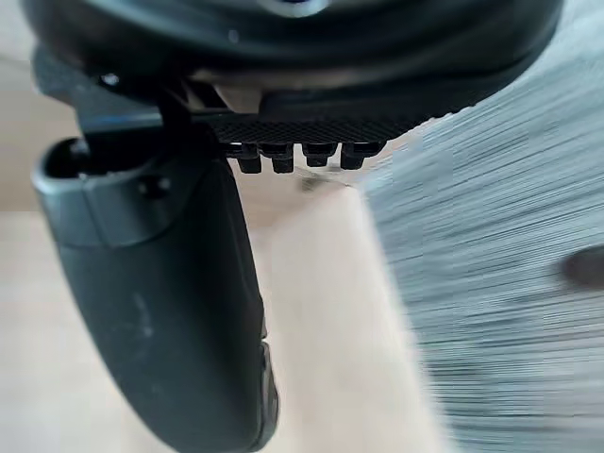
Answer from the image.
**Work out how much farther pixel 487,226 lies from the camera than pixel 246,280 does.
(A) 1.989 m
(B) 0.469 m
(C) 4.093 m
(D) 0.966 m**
B

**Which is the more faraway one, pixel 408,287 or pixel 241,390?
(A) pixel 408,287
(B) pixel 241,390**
A

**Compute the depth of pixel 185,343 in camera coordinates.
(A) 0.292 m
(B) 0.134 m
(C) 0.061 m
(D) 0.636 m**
C

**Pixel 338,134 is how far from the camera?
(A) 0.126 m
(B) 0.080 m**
B

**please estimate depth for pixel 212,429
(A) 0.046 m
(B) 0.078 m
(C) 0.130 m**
B

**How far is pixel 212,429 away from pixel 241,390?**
0.015 m.

